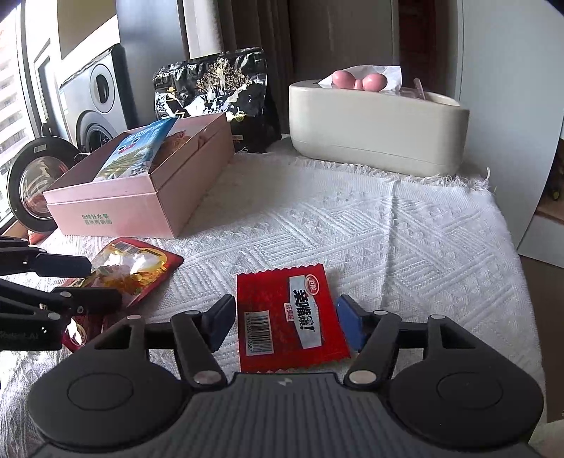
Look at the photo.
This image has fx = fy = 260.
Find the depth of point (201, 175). About 0.273 m from the camera.
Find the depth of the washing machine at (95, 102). About 0.669 m from the camera.
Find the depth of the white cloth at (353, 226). About 0.226 m from the camera.
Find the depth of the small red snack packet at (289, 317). About 0.138 m from the camera.
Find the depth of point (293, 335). About 0.130 m from the camera.
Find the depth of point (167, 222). About 0.214 m from the camera.
